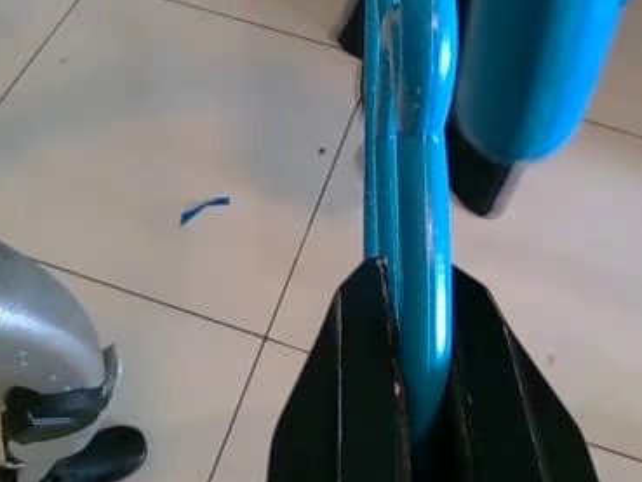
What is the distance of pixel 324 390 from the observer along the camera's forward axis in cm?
7.7

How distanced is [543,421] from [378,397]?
0.017m

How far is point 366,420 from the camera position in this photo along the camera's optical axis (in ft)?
0.233

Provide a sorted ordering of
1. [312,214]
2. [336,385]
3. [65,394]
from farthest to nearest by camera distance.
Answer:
[312,214], [65,394], [336,385]

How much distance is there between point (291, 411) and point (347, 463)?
0.012m

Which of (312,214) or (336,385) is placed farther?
(312,214)

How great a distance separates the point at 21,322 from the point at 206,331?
519mm

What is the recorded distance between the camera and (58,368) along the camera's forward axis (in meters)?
0.541

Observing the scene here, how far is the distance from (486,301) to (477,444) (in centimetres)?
2.2

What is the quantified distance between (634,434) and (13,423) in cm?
76.4

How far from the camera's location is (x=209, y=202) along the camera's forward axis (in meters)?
1.073

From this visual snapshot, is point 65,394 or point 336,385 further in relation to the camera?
point 65,394

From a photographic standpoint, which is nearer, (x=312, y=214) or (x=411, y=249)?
(x=411, y=249)

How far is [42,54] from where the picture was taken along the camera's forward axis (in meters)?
1.166

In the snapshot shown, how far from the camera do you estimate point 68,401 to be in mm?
592

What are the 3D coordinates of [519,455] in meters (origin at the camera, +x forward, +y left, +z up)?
(0.068, -0.019, -0.020)

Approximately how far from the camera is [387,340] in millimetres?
80

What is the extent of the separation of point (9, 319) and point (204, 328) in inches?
20.86

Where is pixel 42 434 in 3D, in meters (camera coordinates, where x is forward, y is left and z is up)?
(0.625, 0.236, -0.163)

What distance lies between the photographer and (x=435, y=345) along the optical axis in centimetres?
7.6

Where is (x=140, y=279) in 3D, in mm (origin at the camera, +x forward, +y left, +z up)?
(1010, 253, -52)

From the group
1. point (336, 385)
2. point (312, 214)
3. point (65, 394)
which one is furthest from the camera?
point (312, 214)

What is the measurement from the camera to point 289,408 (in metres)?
0.078
